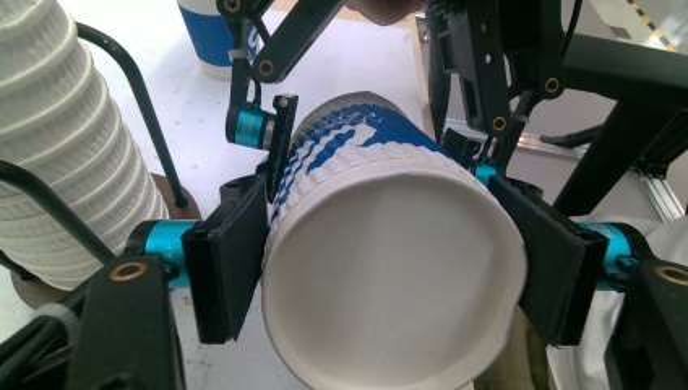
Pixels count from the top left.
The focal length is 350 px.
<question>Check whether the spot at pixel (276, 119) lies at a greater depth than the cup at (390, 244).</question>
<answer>yep</answer>
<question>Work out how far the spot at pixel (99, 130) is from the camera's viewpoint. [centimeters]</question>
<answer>15.2 centimeters</answer>
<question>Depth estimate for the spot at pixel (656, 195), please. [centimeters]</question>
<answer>119.6 centimeters</answer>
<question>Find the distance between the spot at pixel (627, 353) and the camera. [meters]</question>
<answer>0.065 meters</answer>
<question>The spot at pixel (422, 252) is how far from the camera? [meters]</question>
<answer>0.075 meters</answer>
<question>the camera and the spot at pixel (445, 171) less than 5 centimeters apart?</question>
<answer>nope</answer>
